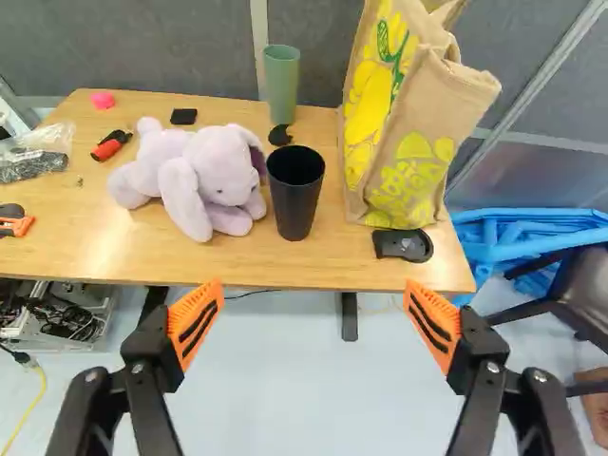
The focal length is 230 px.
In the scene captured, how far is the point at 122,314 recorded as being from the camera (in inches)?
38.27

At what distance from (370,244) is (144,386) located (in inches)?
16.62

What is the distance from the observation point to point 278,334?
100.0cm

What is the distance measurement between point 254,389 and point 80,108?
1093 millimetres

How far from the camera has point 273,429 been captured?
0.823 metres

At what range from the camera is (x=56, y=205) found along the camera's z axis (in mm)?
453

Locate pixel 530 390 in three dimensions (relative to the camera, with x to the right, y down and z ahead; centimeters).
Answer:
(9.5, 6.7, 9.4)

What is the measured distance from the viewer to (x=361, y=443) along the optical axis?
2.697ft

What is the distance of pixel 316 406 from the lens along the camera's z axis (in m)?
0.873

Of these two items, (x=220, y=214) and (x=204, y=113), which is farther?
(x=204, y=113)

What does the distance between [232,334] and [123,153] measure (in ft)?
2.540

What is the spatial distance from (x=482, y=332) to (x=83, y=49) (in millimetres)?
1105

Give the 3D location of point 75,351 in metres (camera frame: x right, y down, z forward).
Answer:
(-0.946, 0.457, 0.871)

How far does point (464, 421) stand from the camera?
84 mm

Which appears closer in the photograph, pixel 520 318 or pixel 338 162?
pixel 338 162

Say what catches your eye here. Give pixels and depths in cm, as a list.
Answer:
- green cup (283, 82): 55.0 cm
- wooden table (313, 268): 42.8 cm
- purple plush elephant (194, 176): 32.8 cm
- black cup (295, 190): 31.7 cm

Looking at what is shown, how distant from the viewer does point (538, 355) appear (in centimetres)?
105.1

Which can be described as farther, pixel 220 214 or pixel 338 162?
pixel 338 162
